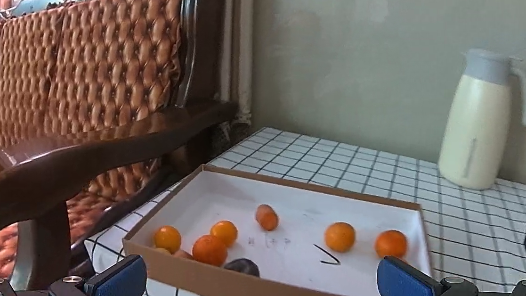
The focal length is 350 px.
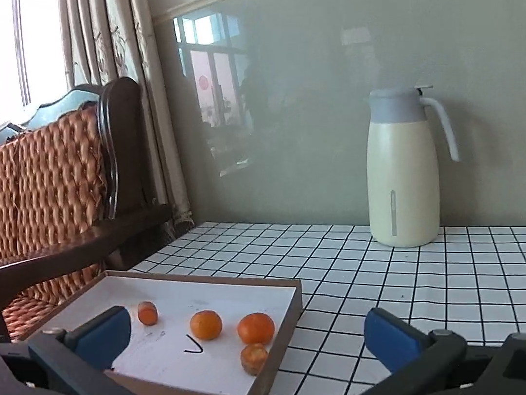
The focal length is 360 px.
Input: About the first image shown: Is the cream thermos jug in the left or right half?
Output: right
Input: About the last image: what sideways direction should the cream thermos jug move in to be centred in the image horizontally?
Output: left
